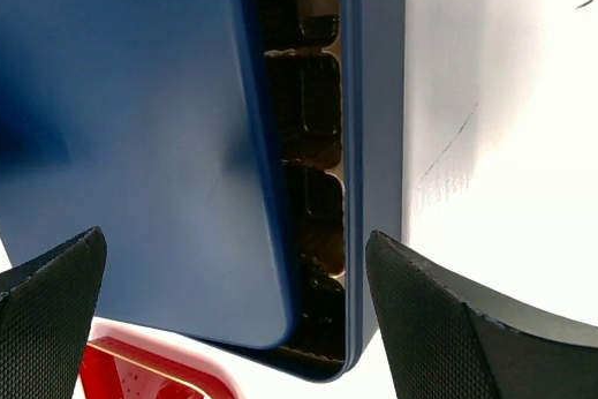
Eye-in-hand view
TCP to the blue lid at pixel [93, 50] along tool axis - 7.2 cm
sideways alignment to the blue lid at pixel [93, 50] - Left by 5.6 cm
